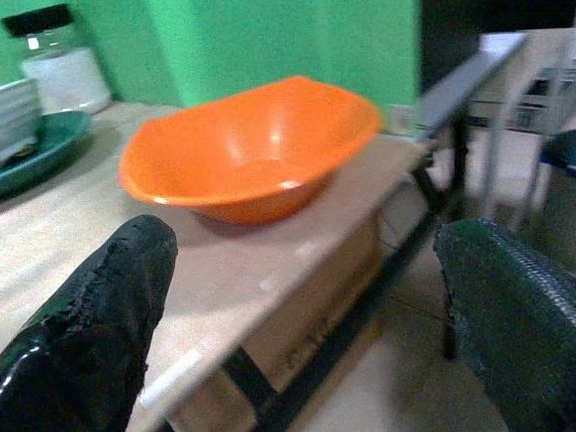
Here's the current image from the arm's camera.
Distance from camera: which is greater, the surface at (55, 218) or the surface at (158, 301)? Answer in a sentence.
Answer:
My answer is the surface at (55, 218).
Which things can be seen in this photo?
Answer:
An orange bowl, a pale tabletop, a dark-lidded jar, a green dish with white dishware on it, a green backdrop and two dark gripper fingers are in view.
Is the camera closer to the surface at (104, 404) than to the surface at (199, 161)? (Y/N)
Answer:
Y
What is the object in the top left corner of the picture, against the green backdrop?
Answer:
A jar with a dark lid
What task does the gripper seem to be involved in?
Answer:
It seems to be reaching towards a bowl on a table, perhaps to pick it up.
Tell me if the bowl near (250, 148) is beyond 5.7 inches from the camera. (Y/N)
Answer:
Y
